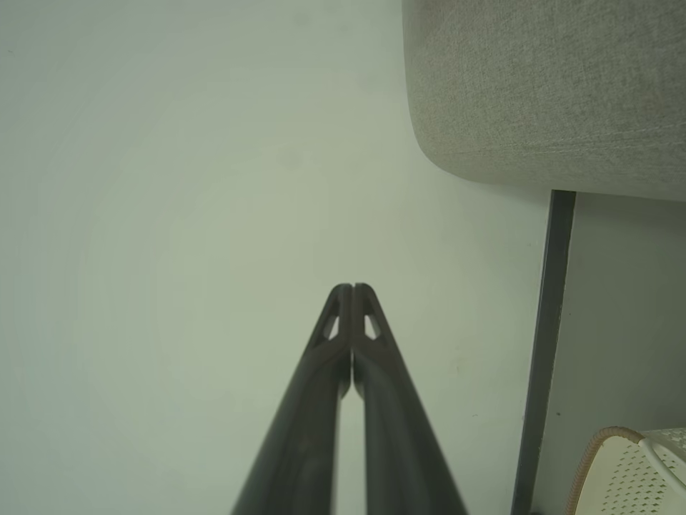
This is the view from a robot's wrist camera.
Please compare the spot at (76, 71) and the spot at (73, 433) and say which is nearer to the camera. The spot at (76, 71).
quick check: the spot at (567, 94) or the spot at (224, 211) closer to cam? The spot at (567, 94).
From the viewpoint of this shot, is the spot at (68, 424) under 0.4 m away? Nope.
i need the depth for the spot at (113, 219)
(Unit: m) 0.552 m.
